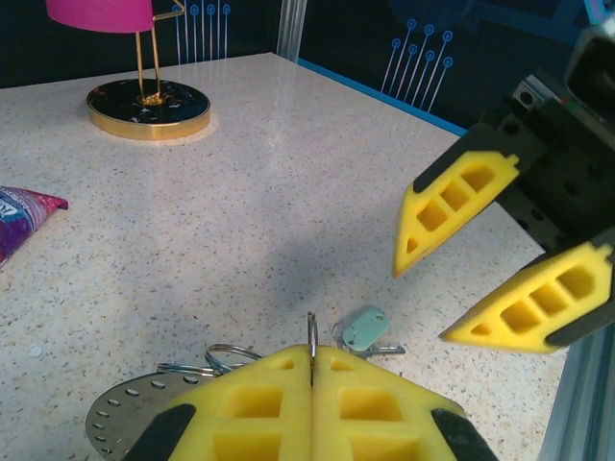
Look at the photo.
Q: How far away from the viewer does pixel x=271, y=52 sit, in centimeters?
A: About 83.8 cm
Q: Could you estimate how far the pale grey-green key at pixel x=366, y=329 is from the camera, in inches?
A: About 11.5 in
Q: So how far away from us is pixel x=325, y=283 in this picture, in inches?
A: About 12.9 in
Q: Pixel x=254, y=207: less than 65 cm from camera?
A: Yes
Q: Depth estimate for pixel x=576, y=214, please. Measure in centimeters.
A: About 15.8 cm
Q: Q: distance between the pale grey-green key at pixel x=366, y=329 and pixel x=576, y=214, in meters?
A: About 0.172 m
